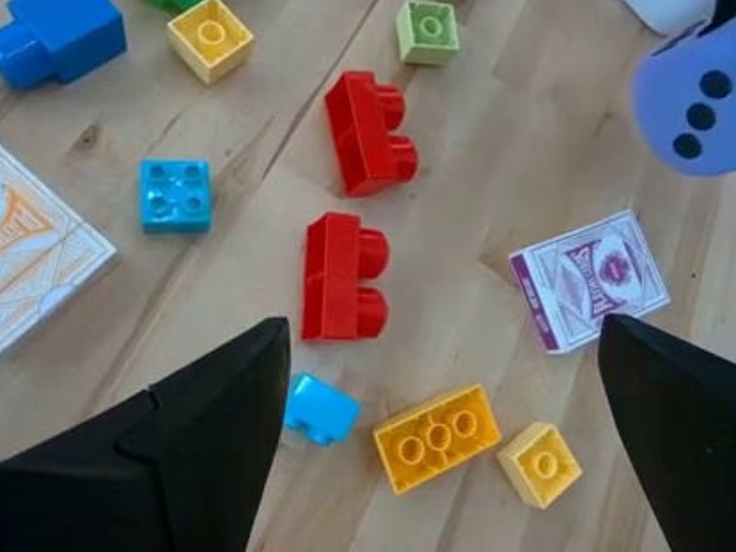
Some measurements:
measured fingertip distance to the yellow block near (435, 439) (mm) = 203
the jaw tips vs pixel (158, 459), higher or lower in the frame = higher
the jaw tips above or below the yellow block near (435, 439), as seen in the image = above
